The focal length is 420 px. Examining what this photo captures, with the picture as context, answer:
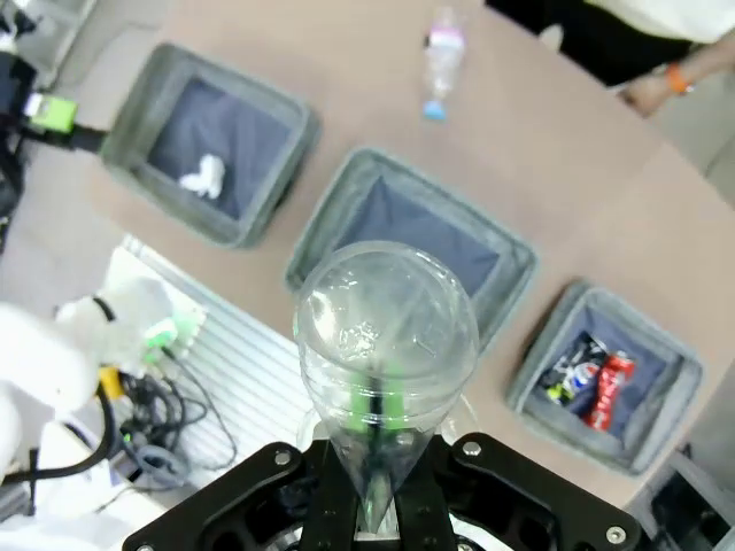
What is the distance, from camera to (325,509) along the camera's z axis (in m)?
0.092

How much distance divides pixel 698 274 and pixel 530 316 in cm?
33.0

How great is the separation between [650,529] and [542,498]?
183.9cm

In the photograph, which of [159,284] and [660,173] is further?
[159,284]

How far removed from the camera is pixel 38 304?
171.0cm

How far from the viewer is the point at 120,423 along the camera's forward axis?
0.843 m

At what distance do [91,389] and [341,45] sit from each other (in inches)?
24.36

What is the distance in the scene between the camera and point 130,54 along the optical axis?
4.970 feet

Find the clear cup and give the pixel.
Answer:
(386, 326)

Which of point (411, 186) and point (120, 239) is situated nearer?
point (411, 186)

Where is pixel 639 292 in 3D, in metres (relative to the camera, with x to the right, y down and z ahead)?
(0.437, 0.011, 0.570)

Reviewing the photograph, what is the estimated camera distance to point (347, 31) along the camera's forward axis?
0.551 m

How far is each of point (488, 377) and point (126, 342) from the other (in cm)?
62.3

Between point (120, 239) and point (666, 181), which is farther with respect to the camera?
point (120, 239)

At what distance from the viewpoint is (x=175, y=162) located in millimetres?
604

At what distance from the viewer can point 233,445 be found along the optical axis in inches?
33.00

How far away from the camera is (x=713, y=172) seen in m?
1.303

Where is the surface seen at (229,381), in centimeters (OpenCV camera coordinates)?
(-27.7, 19.7, 81.3)
